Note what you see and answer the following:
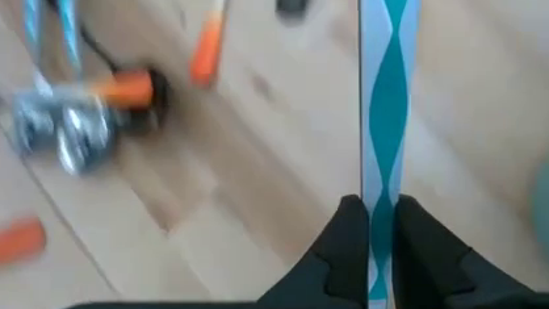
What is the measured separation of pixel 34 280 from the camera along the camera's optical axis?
0.915 feet

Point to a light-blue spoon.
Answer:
[386, 50]

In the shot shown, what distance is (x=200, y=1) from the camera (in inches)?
11.09

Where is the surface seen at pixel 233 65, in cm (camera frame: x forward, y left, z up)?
(26.8, 2.5, 5.6)

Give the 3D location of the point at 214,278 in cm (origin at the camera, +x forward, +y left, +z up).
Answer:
(24.9, 3.3, -7.0)

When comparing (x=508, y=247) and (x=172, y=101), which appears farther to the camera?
(x=172, y=101)

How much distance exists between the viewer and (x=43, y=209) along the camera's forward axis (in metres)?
0.286

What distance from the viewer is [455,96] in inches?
9.02

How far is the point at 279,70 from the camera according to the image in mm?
260

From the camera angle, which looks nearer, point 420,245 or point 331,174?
point 420,245

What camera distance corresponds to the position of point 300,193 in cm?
24.4

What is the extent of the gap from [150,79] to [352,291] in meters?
0.235

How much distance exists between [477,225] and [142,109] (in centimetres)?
20.7

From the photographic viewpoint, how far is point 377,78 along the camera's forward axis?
0.084 m

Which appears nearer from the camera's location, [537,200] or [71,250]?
[537,200]

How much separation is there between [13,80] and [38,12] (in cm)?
4.9

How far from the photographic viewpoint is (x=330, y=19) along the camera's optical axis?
25.7cm
